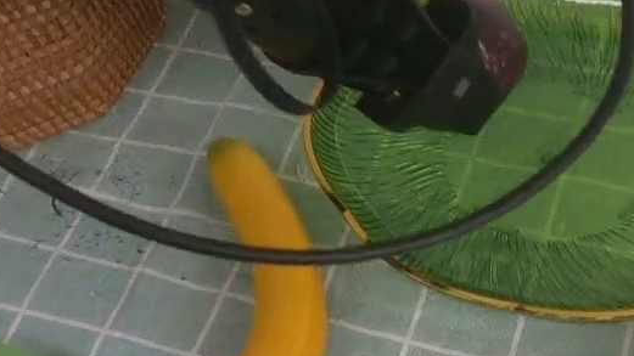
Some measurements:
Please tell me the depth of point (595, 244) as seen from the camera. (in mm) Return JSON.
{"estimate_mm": 554}
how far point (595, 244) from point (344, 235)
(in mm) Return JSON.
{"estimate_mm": 124}
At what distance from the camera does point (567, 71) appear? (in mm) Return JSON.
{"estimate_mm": 630}
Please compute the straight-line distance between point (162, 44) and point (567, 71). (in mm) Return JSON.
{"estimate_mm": 240}
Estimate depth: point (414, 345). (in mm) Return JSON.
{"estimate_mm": 524}
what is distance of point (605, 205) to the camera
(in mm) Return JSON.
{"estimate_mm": 569}
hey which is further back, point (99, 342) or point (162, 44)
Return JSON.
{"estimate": "point (162, 44)"}
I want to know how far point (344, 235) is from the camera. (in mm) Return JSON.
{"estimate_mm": 570}
